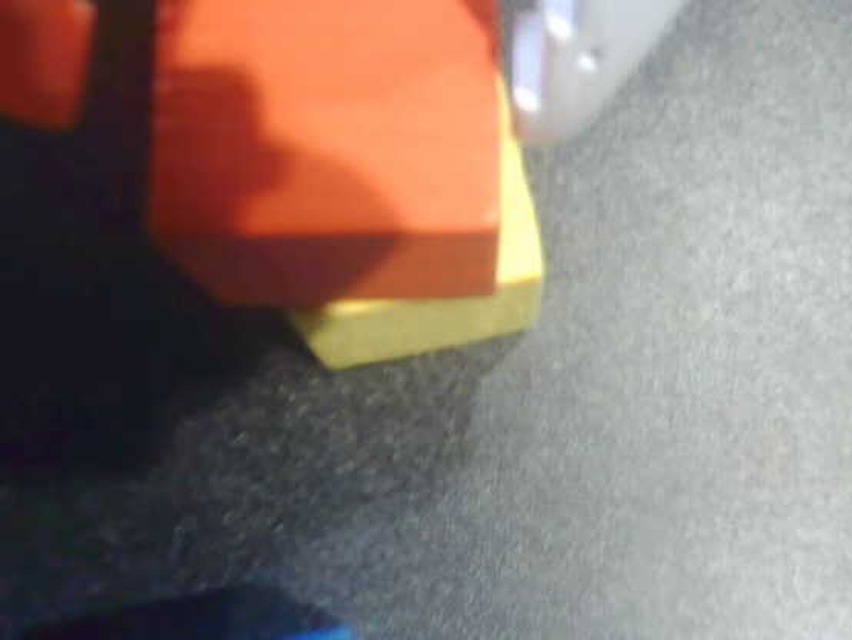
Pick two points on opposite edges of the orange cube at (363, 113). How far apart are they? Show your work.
True size ≈ 3.2 cm
Endpoints: (154, 113), (497, 113)
Size in the image = 497 − 154 = 343 px
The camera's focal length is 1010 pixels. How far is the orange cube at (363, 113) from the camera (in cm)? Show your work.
Depth = focal length × true size ÷ size in the image = 1010 × 3.2 ÷ 343 = 9.4 cm
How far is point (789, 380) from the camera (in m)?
0.145
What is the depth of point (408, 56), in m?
0.094
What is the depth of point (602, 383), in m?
0.144
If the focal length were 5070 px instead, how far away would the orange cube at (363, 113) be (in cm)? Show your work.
Depth = focal length × true size ÷ size in the image = 5070 × 3.2 ÷ 343 = 47.3 cm
